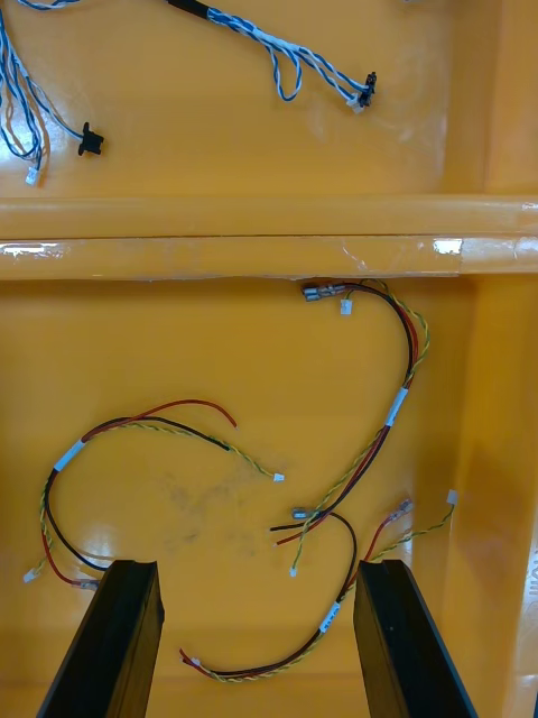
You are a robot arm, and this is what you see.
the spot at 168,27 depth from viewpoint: 21 cm.
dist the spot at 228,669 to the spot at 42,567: 14 cm.
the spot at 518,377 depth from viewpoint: 21 cm.
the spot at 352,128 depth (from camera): 22 cm.
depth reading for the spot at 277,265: 17 cm.
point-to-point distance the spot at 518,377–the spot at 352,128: 15 cm.
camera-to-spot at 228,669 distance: 30 cm.
